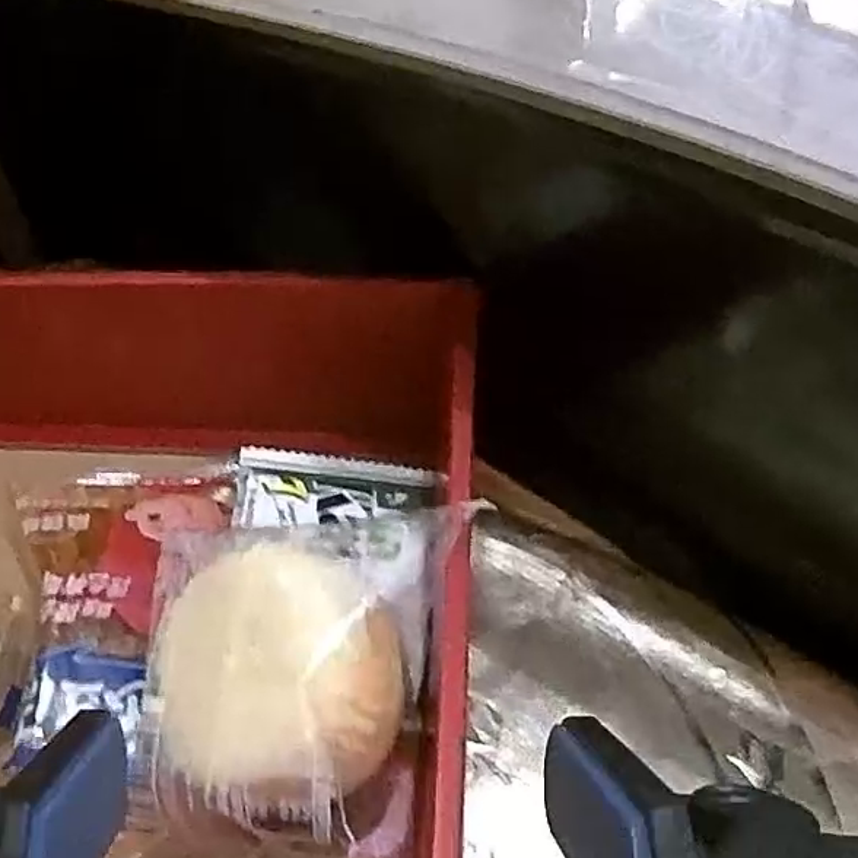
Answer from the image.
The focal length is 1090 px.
For the white bun @ (277, 666), the width is 6 centimetres.
The distance between the camera and the white bun @ (277, 666) comes out to 23 centimetres.
